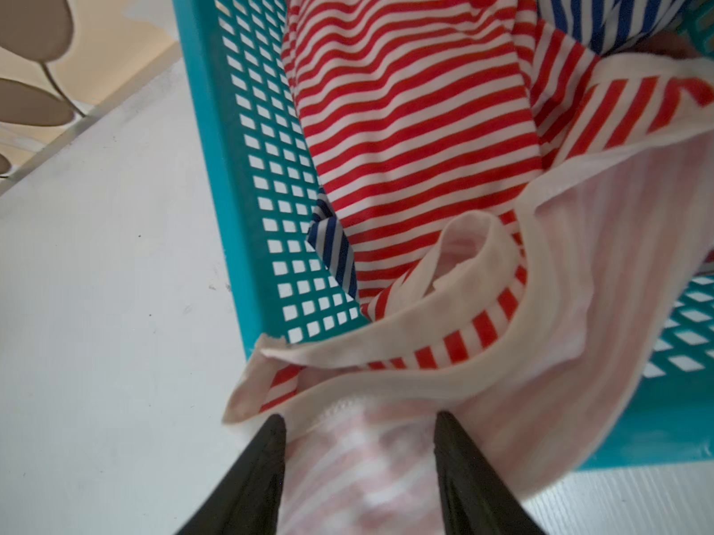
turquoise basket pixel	<245, 139>
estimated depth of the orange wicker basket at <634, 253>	not visible
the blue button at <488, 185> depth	not in frame
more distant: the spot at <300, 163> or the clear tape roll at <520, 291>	not found
